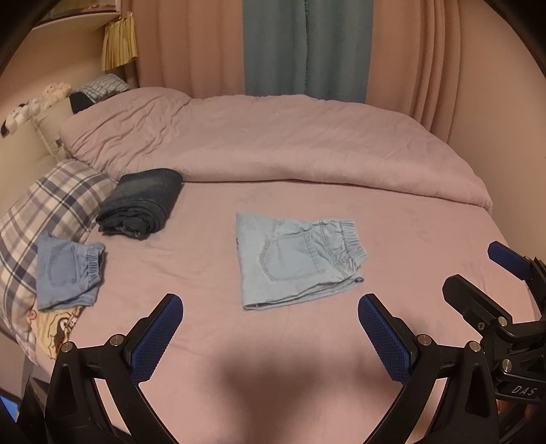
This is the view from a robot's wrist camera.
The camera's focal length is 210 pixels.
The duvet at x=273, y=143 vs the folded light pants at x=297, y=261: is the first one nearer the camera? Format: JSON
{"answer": false}
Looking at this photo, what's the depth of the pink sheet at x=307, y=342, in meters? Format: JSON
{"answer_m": 0.295}
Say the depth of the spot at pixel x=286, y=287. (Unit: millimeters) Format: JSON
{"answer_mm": 359}
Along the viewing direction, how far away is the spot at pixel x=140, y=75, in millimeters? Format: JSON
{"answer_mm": 877}
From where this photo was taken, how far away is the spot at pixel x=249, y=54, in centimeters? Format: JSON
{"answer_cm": 85.2}
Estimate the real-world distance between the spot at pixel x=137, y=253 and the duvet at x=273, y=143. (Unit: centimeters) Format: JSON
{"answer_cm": 48.0}
